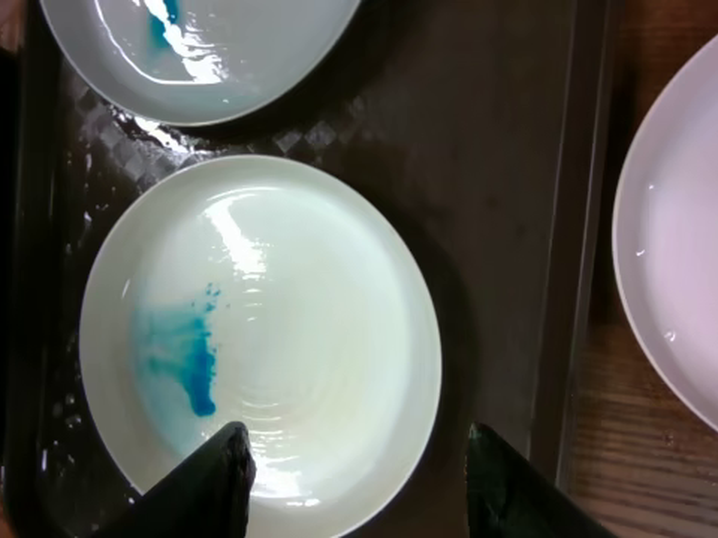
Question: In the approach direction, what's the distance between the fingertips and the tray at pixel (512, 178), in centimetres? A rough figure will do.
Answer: roughly 14 cm

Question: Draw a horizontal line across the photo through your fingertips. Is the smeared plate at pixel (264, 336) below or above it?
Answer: above

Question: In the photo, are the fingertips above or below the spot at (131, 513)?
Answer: above

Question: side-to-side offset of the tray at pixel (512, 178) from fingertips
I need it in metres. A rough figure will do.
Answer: 0.07 m right

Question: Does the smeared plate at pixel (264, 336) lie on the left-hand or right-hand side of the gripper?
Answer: left

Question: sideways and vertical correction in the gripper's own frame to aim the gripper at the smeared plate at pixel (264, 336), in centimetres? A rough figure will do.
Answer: 5 cm left and 6 cm down

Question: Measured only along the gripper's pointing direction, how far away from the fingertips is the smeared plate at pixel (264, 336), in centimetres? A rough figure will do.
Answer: roughly 14 cm

